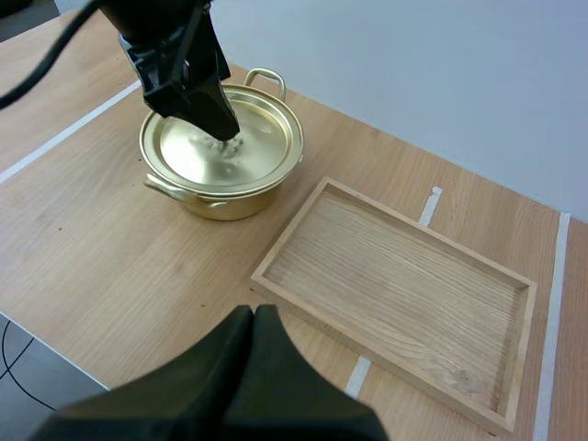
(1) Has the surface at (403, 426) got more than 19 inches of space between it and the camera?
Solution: no
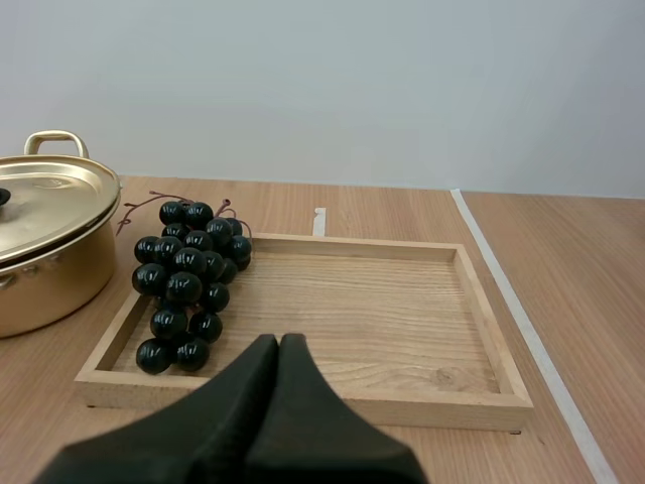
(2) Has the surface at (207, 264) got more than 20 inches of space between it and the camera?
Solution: no
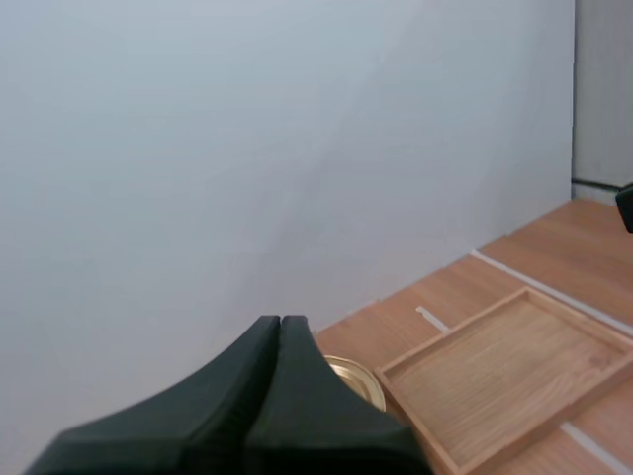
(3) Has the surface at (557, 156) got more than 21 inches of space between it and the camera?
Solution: yes
